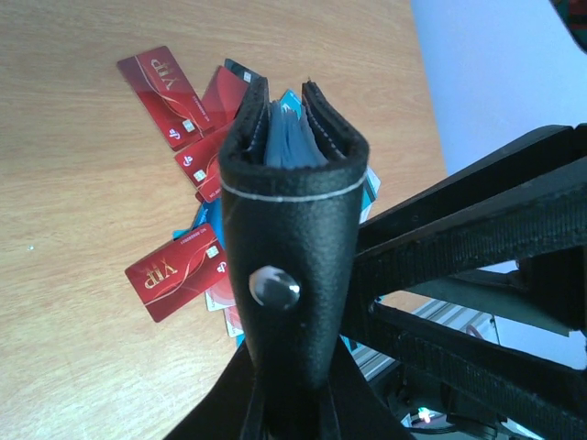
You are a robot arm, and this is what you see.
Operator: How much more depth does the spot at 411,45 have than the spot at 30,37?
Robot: Approximately 373 mm
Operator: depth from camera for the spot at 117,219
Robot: Approximately 295 mm
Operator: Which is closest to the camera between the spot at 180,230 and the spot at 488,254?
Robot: The spot at 488,254
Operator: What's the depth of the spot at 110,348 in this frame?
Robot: Approximately 279 mm
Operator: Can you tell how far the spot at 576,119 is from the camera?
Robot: Approximately 549 mm
